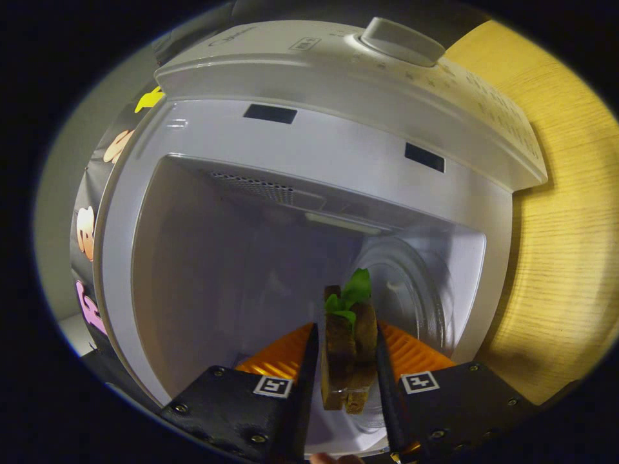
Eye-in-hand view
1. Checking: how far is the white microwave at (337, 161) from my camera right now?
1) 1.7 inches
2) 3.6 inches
2
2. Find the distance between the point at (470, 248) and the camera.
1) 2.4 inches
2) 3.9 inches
2
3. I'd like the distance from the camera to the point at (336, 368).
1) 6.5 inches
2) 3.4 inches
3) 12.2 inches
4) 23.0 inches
2
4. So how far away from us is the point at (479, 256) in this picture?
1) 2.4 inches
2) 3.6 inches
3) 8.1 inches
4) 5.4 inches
2
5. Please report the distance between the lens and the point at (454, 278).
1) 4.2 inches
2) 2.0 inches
1
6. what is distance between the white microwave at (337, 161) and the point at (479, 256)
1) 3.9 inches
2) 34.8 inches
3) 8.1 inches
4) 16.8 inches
1
